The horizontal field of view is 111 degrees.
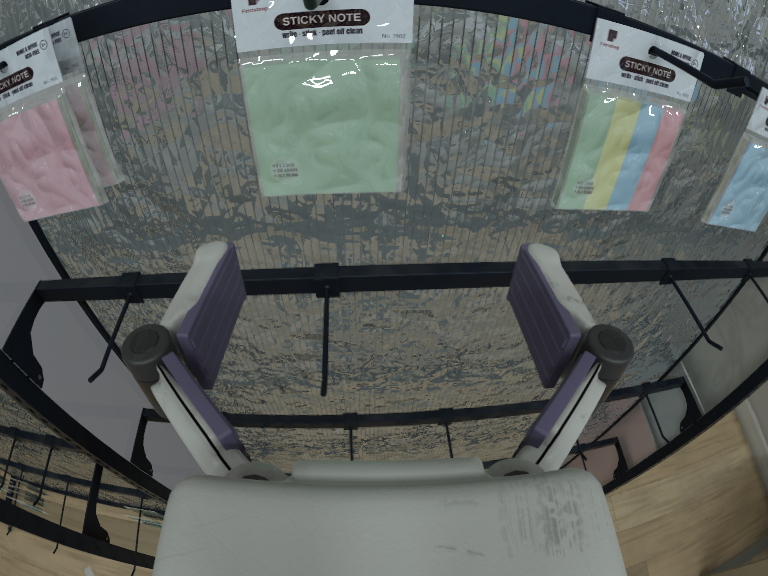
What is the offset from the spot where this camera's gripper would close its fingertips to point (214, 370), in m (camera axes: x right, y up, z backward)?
(-0.048, -0.031, 0.028)

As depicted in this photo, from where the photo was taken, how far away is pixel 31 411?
306 mm

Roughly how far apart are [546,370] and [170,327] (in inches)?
4.24

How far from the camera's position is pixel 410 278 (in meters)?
0.349

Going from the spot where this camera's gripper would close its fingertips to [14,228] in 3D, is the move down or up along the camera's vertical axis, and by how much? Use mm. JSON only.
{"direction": "up", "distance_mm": 155}

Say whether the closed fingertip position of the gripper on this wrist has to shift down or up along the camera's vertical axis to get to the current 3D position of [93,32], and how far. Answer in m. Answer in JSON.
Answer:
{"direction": "up", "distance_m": 0.153}

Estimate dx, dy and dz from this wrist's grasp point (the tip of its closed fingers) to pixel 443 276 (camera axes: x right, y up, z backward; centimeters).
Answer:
(5.5, 0.4, -21.4)

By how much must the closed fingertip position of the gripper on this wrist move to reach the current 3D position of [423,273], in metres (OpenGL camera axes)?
(0.037, 0.006, -0.211)

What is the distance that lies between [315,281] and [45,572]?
5.279 ft

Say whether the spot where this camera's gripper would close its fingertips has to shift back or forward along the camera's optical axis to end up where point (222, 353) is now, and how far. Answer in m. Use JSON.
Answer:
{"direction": "back", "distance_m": 0.021}

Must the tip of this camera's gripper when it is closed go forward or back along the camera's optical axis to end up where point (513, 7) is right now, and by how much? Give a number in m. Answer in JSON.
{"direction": "forward", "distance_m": 0.049}

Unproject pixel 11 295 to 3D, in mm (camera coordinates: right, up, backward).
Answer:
(-1243, -25, -915)

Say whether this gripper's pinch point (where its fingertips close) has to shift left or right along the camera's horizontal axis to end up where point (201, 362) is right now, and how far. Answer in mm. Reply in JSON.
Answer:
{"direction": "left", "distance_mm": 48}

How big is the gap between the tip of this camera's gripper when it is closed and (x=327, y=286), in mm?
215

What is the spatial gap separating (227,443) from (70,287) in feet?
1.262

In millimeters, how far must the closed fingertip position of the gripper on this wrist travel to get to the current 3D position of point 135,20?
215

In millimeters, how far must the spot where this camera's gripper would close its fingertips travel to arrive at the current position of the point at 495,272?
239

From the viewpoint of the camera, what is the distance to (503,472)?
67mm

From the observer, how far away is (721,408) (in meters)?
0.520

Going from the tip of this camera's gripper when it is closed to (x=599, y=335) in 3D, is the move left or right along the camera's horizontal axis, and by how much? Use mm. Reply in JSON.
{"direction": "right", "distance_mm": 59}
